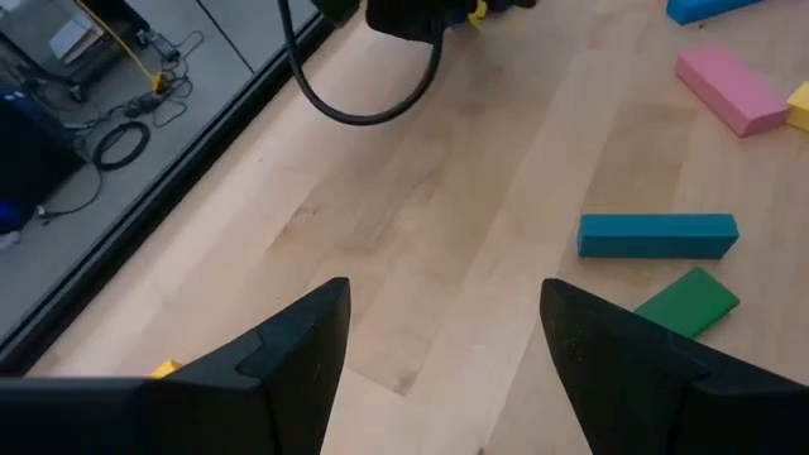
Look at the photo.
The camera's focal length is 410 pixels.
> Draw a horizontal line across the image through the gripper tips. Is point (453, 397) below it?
Yes.
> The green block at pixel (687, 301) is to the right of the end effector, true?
Yes.
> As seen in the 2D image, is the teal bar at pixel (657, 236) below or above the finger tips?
Above.
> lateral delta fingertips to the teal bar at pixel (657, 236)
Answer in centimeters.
11.8 cm to the right.
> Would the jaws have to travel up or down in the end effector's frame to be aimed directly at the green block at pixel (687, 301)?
Down.
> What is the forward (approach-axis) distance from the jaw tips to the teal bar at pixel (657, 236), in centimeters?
9.9 cm.
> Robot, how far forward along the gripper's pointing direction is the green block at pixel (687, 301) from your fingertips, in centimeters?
7.7 cm.
